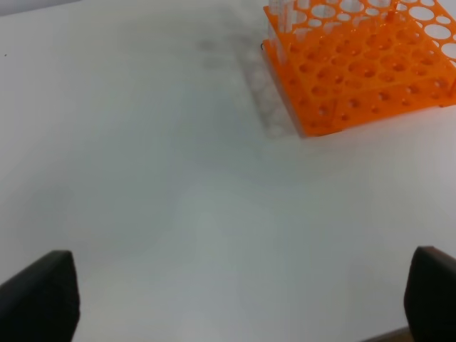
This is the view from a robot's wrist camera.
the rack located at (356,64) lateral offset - Right by 119 mm.
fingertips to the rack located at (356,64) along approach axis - 329 mm.
